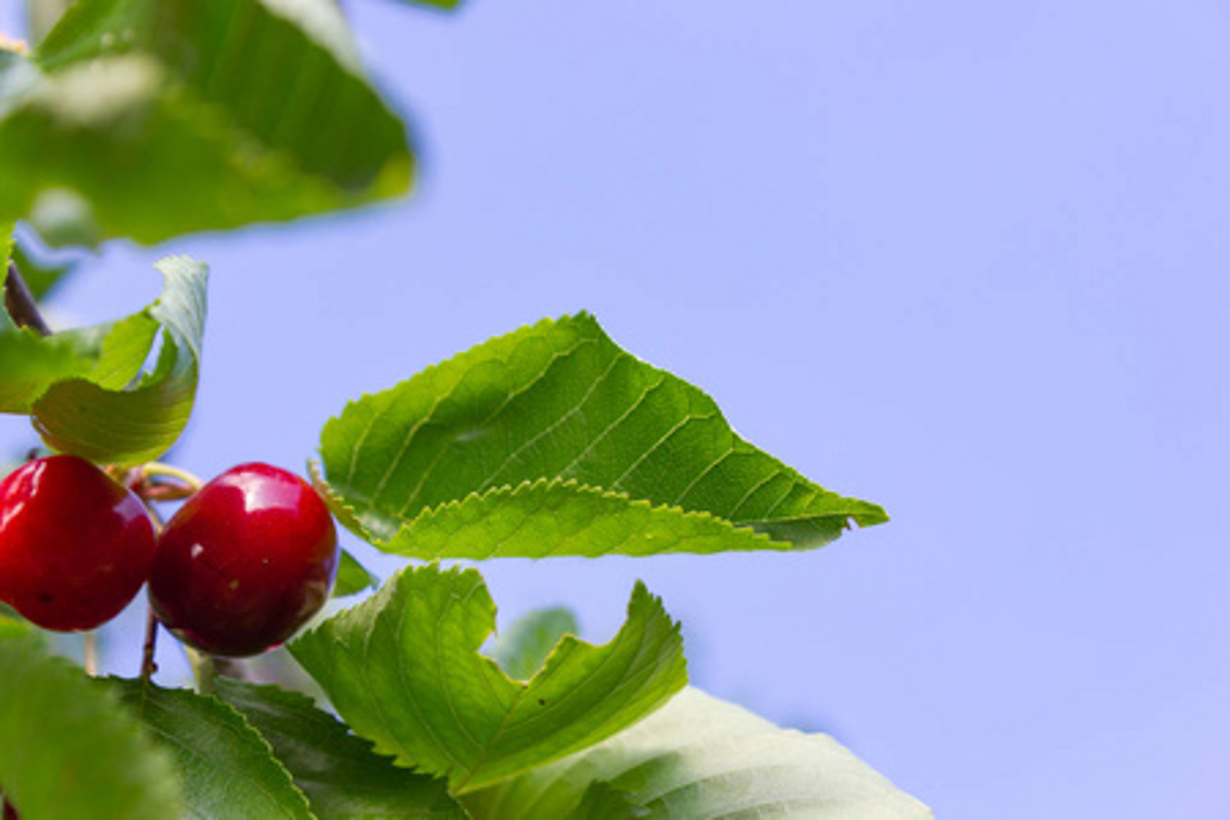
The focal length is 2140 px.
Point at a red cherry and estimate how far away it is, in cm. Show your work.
Position in the image: (244, 561)
Endpoints: (179, 638), (310, 485)
Size in pixels = √((310 − 179)² + (638 − 485)²) = 201 px
Physical size ≈ 2.3 cm
Depth = focal length × physical size / size in pixels = 2140 × 2.3 / 201 = 24.5 cm
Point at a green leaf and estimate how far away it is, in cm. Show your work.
Position in the image: (561, 457)
Endpoints: (321, 441), (884, 517)
Size in pixels = √((884 − 321)² + (517 − 441)²) = 568 px
Physical size ≈ 6.4 cm
Depth = focal length × physical size / size in pixels = 2140 × 6.4 / 568 = 24.1 cm
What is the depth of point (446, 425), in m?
0.251
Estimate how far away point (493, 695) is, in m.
0.243
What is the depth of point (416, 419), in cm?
25.2
